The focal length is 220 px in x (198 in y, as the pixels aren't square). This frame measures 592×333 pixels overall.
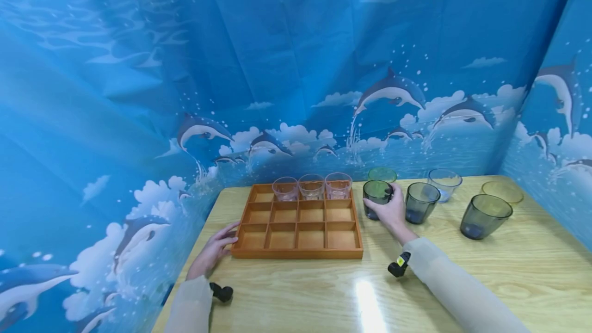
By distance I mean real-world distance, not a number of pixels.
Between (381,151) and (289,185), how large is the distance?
0.33m

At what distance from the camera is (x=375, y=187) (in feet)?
2.13

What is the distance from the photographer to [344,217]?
0.66 meters

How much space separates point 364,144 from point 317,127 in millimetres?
161

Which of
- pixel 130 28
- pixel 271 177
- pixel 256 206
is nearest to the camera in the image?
pixel 130 28

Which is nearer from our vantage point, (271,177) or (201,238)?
(201,238)

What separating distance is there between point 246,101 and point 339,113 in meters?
0.27

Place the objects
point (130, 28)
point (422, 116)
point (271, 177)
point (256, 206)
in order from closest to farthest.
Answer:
point (130, 28), point (422, 116), point (256, 206), point (271, 177)

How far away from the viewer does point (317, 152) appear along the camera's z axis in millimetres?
730

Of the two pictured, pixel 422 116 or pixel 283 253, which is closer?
pixel 283 253

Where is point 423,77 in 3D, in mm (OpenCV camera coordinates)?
(332, -261, 576)

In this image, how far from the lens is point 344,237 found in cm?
61.4

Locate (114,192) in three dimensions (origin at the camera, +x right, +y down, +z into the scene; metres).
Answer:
(-0.352, 0.055, 0.423)

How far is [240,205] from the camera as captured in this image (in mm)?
769

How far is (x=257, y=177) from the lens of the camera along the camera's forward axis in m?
0.81

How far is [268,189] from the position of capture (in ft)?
2.61

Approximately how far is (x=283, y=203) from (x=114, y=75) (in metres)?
0.53

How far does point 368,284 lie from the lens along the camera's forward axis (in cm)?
50.9

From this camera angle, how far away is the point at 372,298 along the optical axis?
485 millimetres

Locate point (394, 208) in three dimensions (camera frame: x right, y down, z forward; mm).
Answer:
(234, 109, 524)

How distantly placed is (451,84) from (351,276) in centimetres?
60.4

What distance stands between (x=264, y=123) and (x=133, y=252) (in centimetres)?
47.7

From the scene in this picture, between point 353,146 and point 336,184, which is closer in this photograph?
point 353,146
